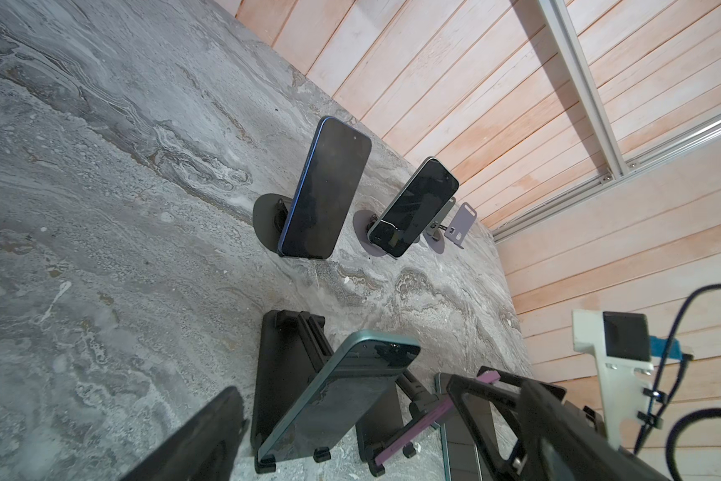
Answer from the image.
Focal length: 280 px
What's the distance to the blue phone at (339, 153) from the camera position (cm)?
=> 28.9
From the image, estimate how long the blue phone at (339, 153) really is. Measure in cm.
=> 14.0
Which is nearest the camera out of the black folding stand at (294, 346) and the teal phone at (372, 357)?
=> teal phone
